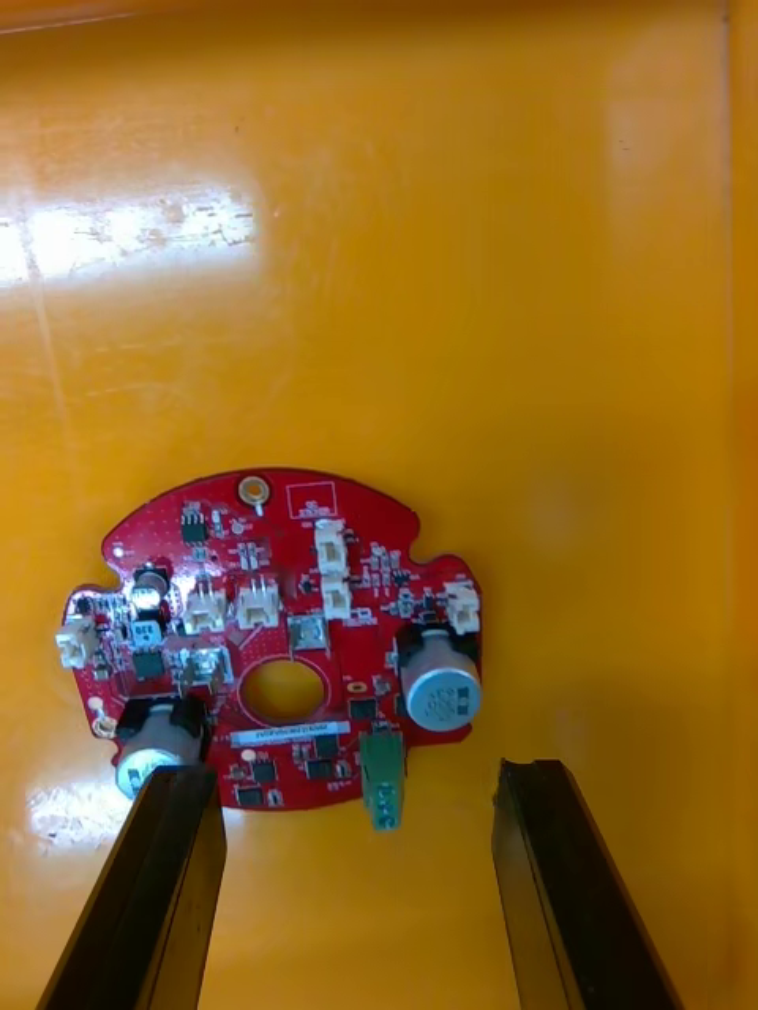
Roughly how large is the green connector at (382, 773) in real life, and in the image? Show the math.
Real span ≈ 2.1 cm
Edges: (382, 733), (382, 829)
Span in the image = 829 − 733 = 96 px
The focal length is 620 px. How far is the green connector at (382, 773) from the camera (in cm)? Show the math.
Depth = focal length × real span / span in the image = 620 × 2.1 / 96 = 13.6 cm
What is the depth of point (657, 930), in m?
0.172
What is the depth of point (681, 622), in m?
0.152
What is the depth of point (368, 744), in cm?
14.6
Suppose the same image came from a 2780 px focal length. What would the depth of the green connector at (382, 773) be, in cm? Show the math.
Depth = focal length × real span / span in the image = 2780 × 2.1 / 96 = 60.8 cm
